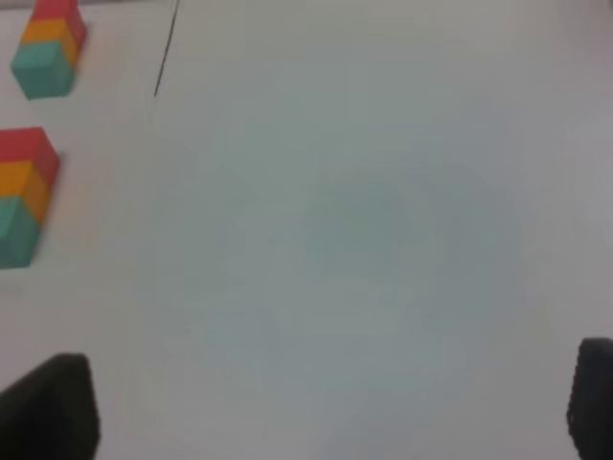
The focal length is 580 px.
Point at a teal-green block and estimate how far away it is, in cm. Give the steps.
Location: (41, 67)
Edges: (13, 72), (71, 67)
Apparent size = sqrt((71 - 13)^2 + (72 - 67)^2) = 58 px
Physical size: about 5.3 cm
Depth = focal length * physical size / apparent size = 580 * 5.3 / 58 = 53.0 cm
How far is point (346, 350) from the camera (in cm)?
38.6
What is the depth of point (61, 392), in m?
0.105
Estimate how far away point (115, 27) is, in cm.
63.2
